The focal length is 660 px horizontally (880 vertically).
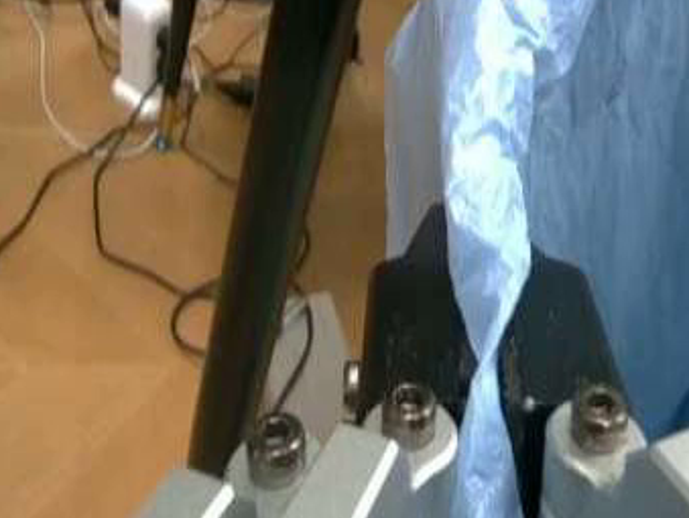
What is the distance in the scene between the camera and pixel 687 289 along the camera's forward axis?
18.3cm

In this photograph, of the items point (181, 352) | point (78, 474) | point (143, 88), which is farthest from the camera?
point (143, 88)

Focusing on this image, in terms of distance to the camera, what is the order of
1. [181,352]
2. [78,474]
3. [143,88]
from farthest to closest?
[143,88], [181,352], [78,474]

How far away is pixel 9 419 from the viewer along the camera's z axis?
0.903 metres

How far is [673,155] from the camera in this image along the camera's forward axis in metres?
0.163

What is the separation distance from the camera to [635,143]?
0.160 m

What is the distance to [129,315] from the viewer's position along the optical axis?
1029 millimetres

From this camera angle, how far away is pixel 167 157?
48.56 inches

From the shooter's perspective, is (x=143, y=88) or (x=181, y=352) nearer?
(x=181, y=352)

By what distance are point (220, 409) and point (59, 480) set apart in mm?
489

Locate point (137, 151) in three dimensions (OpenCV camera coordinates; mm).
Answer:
(-367, -146, 1224)

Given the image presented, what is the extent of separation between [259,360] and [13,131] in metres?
0.902

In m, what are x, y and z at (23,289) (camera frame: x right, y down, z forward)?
(-0.466, 0.033, 1.016)

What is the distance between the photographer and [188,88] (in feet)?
4.432

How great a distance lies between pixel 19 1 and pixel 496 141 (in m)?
1.503

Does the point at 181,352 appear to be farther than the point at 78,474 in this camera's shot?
Yes

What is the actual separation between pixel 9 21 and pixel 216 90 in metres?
0.401

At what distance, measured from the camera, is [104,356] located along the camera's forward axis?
3.223 ft

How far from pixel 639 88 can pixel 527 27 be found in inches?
2.79

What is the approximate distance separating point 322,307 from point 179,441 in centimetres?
26.5

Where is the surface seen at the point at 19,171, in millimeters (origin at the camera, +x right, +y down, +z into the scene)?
(-530, -109, 1138)

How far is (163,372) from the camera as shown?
0.989m
